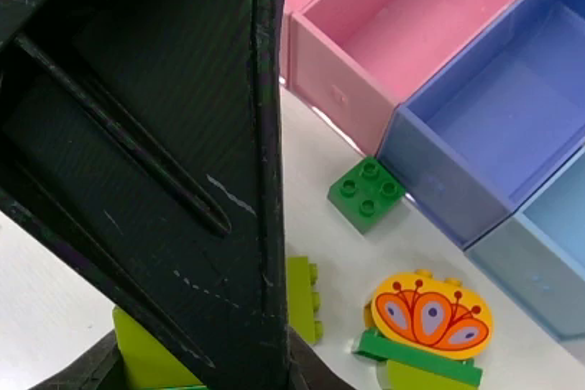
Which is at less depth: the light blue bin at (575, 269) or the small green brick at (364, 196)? the light blue bin
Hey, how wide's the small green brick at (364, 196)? 3.5 centimetres
